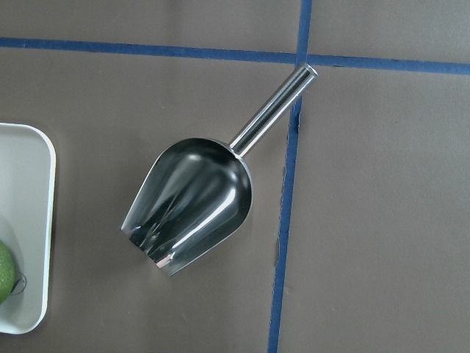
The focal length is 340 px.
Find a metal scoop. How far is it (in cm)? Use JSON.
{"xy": [193, 200], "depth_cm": 31.8}
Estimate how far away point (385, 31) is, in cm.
32.2
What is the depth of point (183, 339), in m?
0.36
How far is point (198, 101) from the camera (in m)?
0.34
